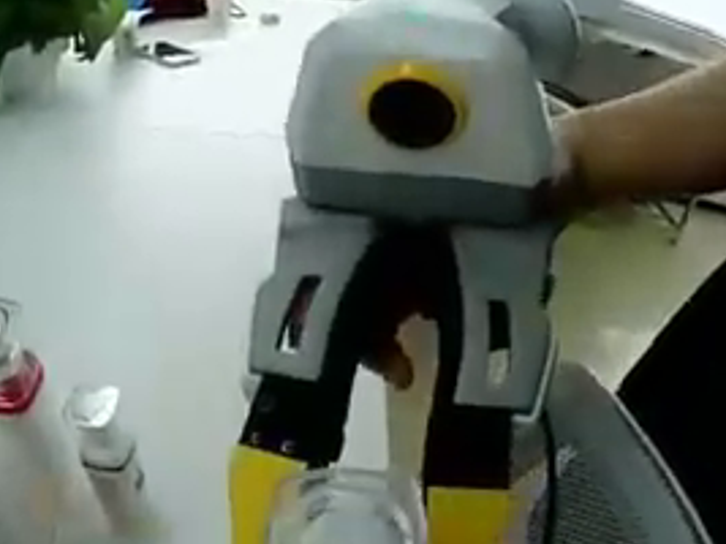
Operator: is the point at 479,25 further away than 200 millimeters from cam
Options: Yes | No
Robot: No
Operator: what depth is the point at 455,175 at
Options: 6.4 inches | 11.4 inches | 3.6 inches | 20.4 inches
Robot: 6.4 inches
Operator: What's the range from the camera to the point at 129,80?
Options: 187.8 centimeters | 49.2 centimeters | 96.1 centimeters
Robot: 96.1 centimeters
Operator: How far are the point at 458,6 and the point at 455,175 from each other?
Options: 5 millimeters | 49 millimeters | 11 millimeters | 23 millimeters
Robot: 49 millimeters
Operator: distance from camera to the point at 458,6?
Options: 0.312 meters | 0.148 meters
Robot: 0.148 meters
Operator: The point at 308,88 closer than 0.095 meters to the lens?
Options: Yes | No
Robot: No
